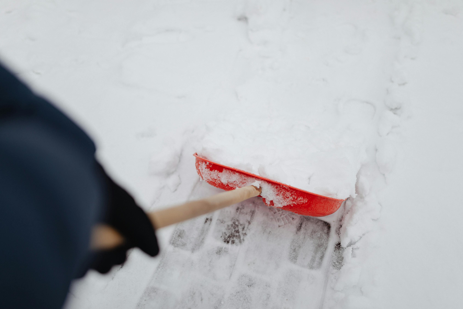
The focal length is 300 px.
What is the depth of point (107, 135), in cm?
126.7
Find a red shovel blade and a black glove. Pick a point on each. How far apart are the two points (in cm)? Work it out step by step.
Red shovel blade: pixel (278, 189), depth ≈ 95.4 cm
Black glove: pixel (125, 226), depth ≈ 49.4 cm
Gap in the image plane ≈ 32.4 cm
Depth gap = 95.4 - 49.4 = 46.0 cm
Straight-line distance = √(gap in the image plane² + depth gap²) = √(32.4² + 46.0²) = 56.3 cm
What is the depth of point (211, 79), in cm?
137.3
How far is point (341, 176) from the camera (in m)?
0.958
